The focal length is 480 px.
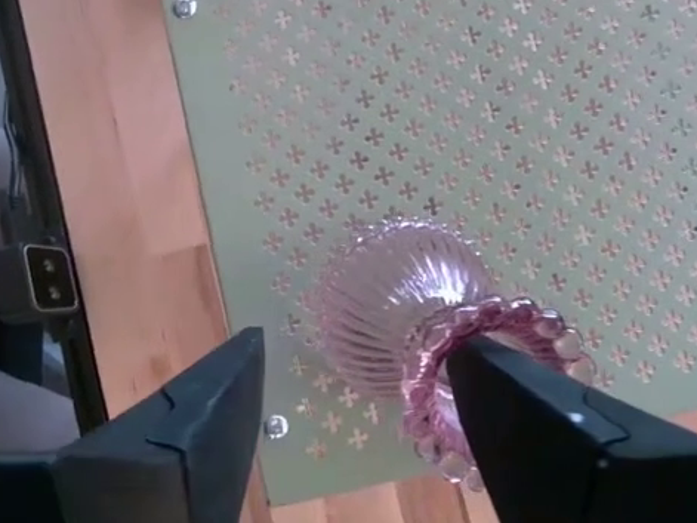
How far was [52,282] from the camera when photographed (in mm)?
261

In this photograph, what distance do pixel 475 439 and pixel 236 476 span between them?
0.04 meters

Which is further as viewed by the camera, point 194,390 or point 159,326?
point 159,326

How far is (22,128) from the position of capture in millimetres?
331

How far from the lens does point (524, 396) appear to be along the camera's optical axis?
7.6 centimetres

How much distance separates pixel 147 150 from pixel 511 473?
1.066 ft

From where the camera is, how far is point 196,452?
2.36 inches

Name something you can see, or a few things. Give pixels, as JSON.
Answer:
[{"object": "pink glass holder", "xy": [407, 316]}]

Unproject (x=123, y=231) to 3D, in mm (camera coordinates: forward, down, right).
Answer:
(329, -21, -159)

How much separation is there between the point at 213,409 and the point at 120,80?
34.1cm

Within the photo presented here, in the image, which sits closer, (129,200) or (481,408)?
(481,408)

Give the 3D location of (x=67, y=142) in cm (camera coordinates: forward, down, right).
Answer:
(33.2, -8.5, -20.3)

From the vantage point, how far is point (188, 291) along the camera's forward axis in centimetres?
32.9

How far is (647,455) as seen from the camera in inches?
2.24

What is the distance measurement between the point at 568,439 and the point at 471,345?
1.24 inches

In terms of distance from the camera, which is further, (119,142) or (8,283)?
(119,142)

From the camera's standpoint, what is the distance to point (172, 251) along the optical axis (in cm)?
33.0

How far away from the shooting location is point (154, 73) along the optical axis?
1.104ft
